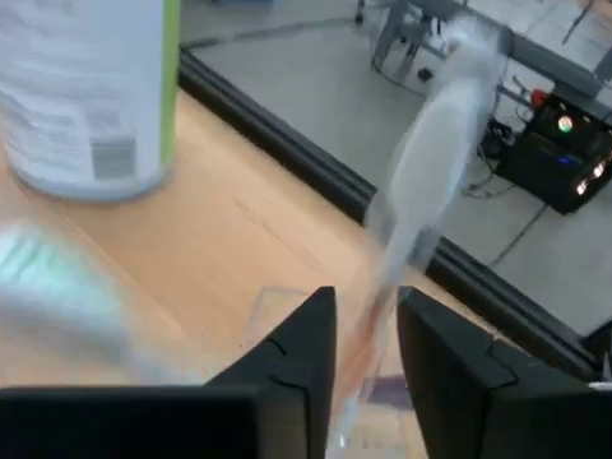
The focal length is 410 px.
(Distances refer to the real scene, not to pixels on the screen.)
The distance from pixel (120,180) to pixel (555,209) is 228.3 centimetres.
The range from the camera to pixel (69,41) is 18.8 centimetres.
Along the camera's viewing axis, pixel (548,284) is 164.0 centimetres out.
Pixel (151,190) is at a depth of 28.6 centimetres.
